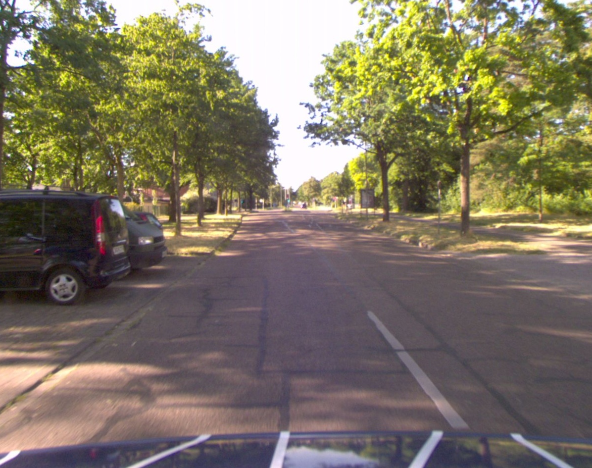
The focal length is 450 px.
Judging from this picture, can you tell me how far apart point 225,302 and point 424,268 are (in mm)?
7038

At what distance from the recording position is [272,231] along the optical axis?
26932 mm

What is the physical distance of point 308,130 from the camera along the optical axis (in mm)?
32303

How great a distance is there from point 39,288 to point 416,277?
8.17 m

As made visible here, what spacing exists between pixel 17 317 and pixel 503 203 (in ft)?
137

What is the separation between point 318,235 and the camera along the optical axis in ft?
79.7

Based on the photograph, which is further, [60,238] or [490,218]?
[490,218]

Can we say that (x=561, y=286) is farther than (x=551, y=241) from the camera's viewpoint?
No

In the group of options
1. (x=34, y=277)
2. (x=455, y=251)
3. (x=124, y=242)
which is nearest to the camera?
(x=34, y=277)

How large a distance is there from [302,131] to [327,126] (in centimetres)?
487

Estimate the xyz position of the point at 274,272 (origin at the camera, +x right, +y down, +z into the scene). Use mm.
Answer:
(-533, 925, 11288)

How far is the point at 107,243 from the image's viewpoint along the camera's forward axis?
7409 mm

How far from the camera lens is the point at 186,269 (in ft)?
40.0

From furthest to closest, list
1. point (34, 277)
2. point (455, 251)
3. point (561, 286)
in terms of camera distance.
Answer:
point (455, 251) > point (561, 286) > point (34, 277)

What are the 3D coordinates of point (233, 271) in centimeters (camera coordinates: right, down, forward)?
(-160, 93, 1153)

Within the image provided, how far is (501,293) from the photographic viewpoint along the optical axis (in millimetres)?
9543

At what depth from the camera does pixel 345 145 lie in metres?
31.5

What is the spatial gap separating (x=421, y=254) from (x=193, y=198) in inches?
2579

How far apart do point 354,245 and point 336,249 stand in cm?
229

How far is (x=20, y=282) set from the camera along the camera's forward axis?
6957 millimetres

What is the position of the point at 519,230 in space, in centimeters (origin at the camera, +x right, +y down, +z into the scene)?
(1232, -28, 2523)

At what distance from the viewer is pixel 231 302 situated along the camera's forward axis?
7985mm
